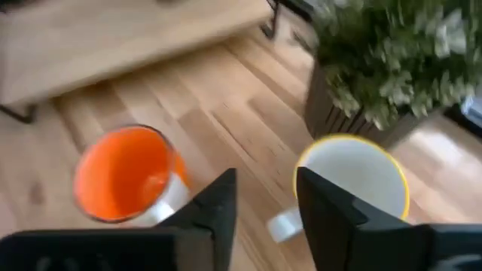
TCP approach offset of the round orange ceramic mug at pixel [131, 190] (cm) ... 13.5
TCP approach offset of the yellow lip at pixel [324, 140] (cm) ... 9.8
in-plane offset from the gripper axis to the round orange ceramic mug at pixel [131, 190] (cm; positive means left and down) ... [13.8, 9.6]
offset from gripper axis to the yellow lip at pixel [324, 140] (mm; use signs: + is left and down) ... [-56, 21]
